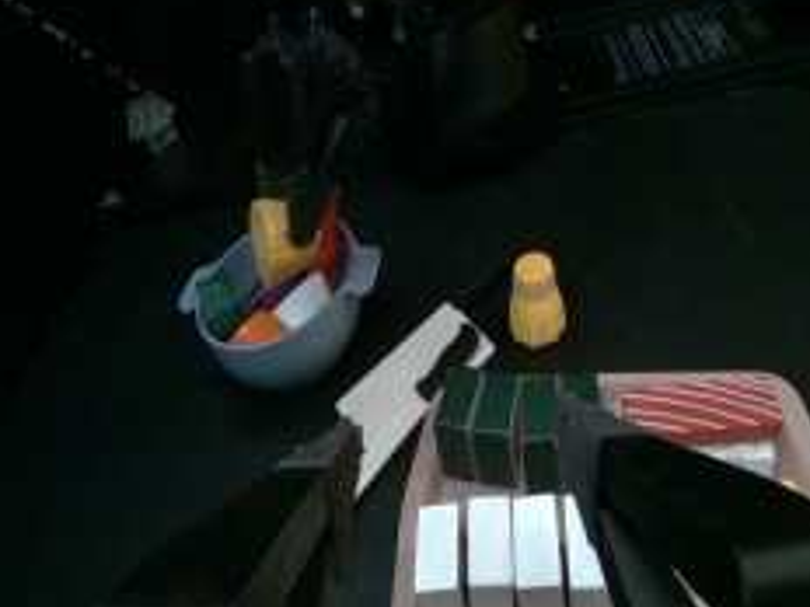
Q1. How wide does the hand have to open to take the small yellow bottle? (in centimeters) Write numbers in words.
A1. Four centimetres.

